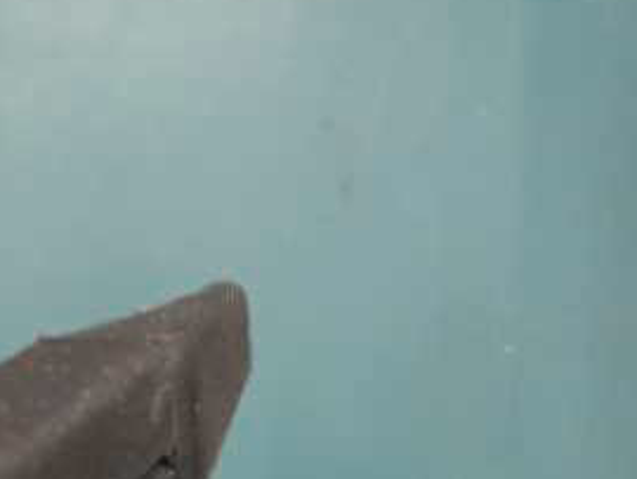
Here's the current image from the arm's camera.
* **sensor-to-spot at [300, 5] distance (cm):** 30.8
* **distance camera to the spot at [272, 152] (cm):** 29.1
* **measured distance the spot at [156, 112] to the spot at [272, 152] (cm):** 2.4
* **the spot at [156, 112] observed depth (cm):** 29.5
* **depth of the spot at [458, 171] (cm):** 29.0
* **the spot at [267, 36] camera depth (cm):** 30.4
